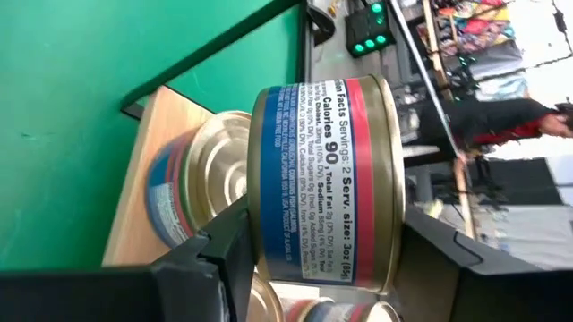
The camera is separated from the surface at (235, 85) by 30.6 centimetres.
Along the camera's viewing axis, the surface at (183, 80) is 25.1 centimetres out.
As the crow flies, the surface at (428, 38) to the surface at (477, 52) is 82.8 centimetres.
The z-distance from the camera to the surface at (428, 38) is 293.9 centimetres.
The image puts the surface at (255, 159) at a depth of 8.5 centimetres.
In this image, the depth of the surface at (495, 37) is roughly 331.0 centimetres.
